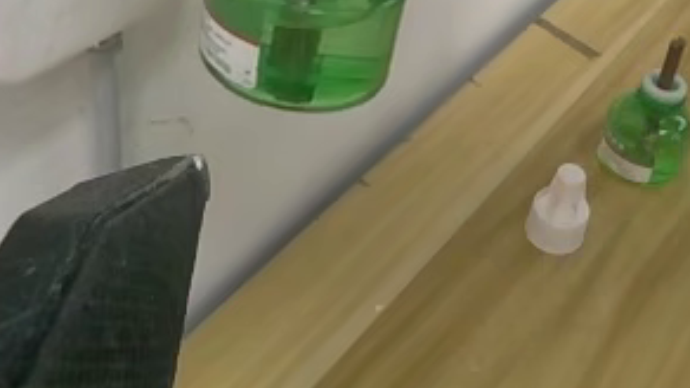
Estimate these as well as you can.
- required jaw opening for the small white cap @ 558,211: 2.5 centimetres.
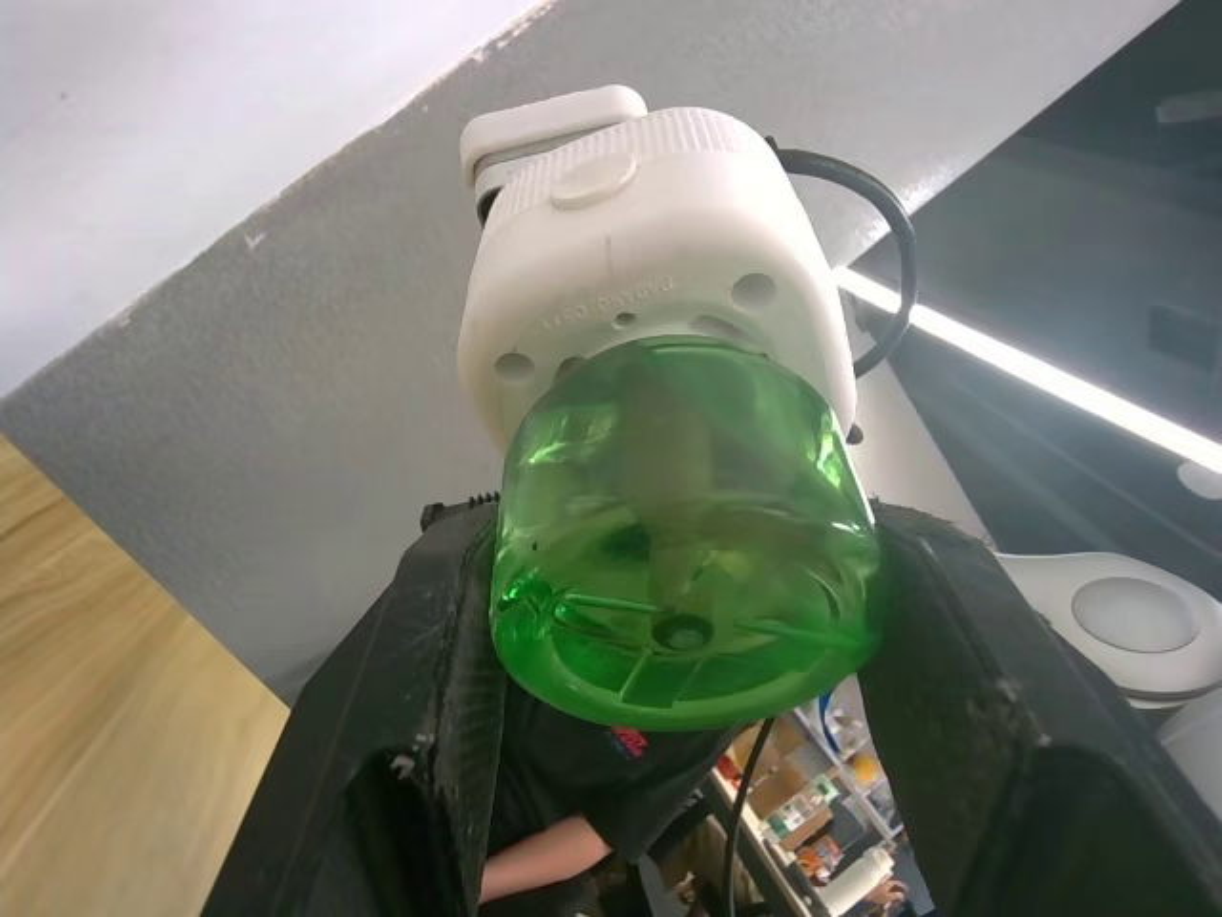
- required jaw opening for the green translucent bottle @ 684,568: 3.8 centimetres.
